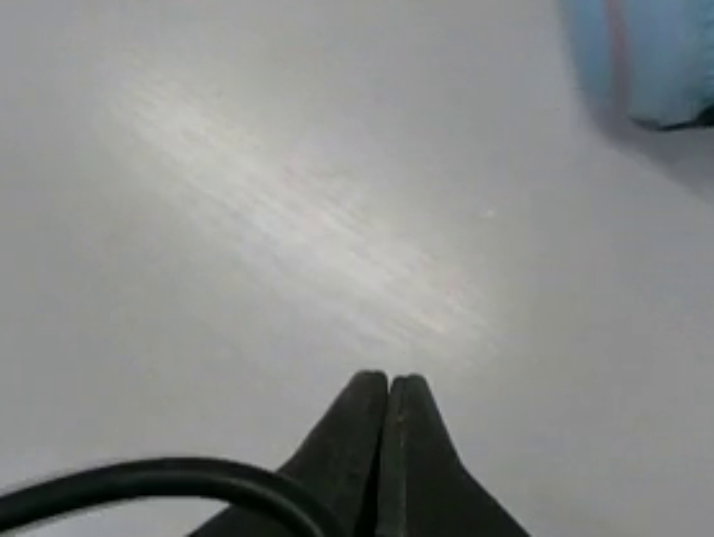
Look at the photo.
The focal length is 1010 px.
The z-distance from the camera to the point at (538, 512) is 14.4 inches.
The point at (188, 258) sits 15.9 inches from the camera.
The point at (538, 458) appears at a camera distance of 14.5 inches.
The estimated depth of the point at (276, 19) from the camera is 16.2 inches.
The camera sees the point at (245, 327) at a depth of 15.5 inches.
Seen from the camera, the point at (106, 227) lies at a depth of 16.2 inches.
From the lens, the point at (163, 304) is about 15.9 inches away.
